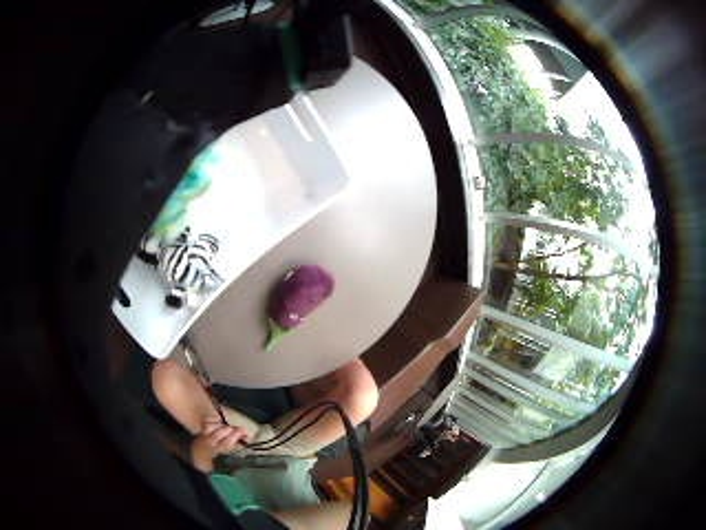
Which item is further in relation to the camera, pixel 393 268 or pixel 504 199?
pixel 504 199

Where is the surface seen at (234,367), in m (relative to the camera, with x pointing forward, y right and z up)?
(0.271, -0.280, -0.255)

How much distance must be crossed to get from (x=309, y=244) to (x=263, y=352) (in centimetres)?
26.7

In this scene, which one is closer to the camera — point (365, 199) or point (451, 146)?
point (365, 199)

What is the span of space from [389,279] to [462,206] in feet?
3.686

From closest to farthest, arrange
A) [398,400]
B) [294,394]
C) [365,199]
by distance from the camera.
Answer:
[365,199] < [294,394] < [398,400]

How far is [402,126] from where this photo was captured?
38.8cm

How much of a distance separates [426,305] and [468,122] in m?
1.550

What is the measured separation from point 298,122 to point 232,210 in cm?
17.1

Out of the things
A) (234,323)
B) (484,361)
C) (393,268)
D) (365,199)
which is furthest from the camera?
(484,361)

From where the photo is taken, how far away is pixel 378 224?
40.9 cm

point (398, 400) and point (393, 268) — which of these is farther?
point (398, 400)

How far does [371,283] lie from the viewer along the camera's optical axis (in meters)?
0.437

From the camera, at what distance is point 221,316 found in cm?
24.9

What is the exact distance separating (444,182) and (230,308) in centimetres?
151.6

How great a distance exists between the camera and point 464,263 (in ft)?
4.532

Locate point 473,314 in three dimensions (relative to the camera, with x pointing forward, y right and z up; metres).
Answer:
(1.103, 0.906, -0.469)

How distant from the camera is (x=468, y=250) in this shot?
119.8cm

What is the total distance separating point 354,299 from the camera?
415 millimetres

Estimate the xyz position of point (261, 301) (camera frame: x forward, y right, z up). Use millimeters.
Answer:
(290, -189, -90)

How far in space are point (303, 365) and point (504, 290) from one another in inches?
85.63

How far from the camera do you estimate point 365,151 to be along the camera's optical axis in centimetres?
34.6

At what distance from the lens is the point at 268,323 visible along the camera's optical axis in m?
0.304
